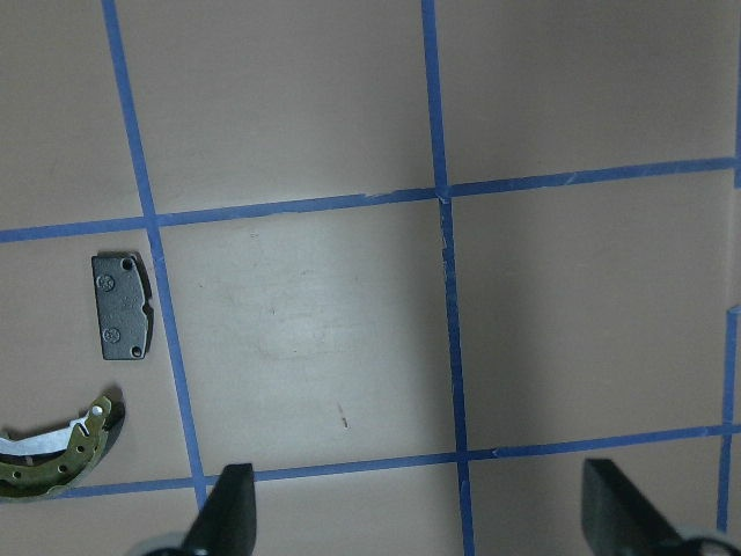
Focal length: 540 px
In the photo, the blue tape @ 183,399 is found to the left of the gripper.
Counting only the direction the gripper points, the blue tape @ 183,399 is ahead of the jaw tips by 12 inches.
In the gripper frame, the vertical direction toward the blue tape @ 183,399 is down.
